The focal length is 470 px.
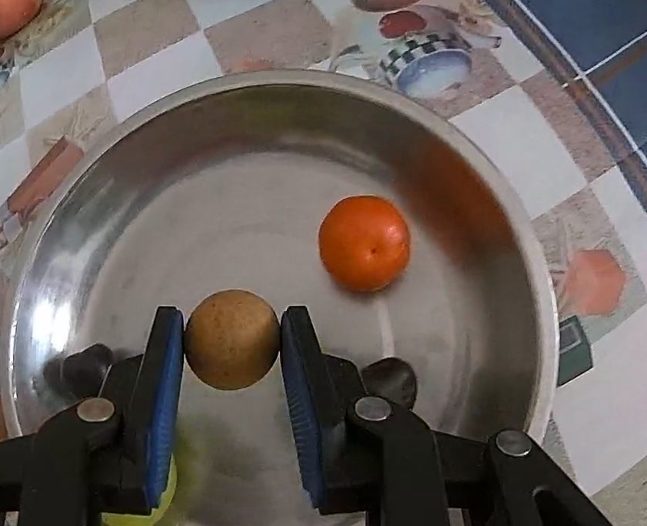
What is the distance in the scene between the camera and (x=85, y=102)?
0.247 m

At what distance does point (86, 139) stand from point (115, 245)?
0.245 feet

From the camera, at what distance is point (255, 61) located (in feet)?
0.777

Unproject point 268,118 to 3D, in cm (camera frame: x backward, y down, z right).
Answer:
(-20.7, -6.6, -2.4)

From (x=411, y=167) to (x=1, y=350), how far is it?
0.203 meters

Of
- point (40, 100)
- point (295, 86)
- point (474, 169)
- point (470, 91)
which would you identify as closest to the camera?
point (474, 169)

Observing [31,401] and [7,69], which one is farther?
[7,69]

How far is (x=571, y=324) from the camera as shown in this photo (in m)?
0.183

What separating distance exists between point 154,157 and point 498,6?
206mm

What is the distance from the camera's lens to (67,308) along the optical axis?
0.677 feet

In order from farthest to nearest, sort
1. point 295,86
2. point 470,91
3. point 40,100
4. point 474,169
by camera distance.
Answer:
point 40,100 > point 470,91 > point 295,86 > point 474,169

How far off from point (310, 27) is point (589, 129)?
0.160m

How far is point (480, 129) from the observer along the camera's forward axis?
210 mm

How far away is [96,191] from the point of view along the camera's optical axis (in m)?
0.204

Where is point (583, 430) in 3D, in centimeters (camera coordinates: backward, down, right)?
(-17.2, 7.3, 11.4)

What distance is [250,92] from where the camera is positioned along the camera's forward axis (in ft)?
0.650

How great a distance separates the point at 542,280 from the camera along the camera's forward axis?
0.158 m

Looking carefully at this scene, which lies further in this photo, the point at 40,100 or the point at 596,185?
the point at 40,100

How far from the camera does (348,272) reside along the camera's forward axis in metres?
0.180

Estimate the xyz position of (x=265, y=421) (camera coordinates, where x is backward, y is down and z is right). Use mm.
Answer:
(-193, 68, -22)

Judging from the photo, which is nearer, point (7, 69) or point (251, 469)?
point (251, 469)

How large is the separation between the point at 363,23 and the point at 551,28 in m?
0.109

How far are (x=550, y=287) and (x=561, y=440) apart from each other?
0.230 ft
